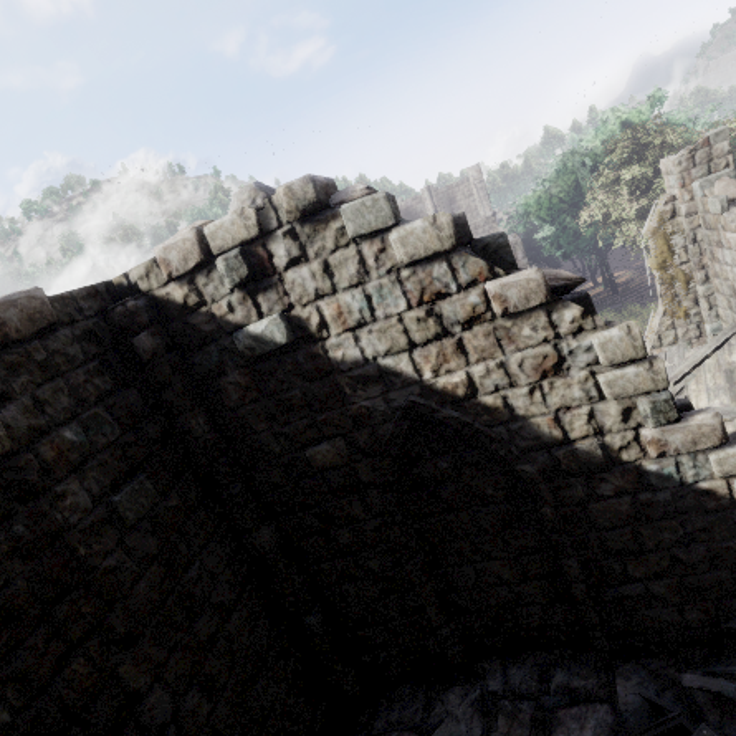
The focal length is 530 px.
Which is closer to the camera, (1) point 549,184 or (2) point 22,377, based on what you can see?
(2) point 22,377

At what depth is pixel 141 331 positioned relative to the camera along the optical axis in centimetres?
625

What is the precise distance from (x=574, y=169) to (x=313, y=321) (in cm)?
3274

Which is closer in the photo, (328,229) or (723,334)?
(328,229)

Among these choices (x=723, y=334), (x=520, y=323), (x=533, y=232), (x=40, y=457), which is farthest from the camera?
(x=533, y=232)

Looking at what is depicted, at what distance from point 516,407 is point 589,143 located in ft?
144

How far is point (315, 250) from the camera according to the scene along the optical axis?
5945mm

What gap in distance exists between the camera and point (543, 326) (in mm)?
5680

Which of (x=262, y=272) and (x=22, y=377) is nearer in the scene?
(x=22, y=377)

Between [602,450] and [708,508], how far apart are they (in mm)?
1441

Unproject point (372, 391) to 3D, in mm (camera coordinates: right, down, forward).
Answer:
(67, 270, 6288)

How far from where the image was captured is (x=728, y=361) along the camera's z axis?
1184cm

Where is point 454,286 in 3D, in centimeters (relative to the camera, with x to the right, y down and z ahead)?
(94, -89, 574)

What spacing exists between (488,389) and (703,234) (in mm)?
10727

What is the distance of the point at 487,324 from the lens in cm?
579

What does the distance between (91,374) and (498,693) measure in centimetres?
646

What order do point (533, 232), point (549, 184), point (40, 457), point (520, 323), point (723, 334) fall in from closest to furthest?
point (40, 457) → point (520, 323) → point (723, 334) → point (549, 184) → point (533, 232)

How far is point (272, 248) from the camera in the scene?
6.05m

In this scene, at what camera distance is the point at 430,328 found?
5.93 metres

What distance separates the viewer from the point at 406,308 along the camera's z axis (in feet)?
19.4

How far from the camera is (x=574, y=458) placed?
19.5ft

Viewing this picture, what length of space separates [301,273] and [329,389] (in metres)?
1.40

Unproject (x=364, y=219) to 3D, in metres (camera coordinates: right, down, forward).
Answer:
(-0.03, -1.59, 5.67)
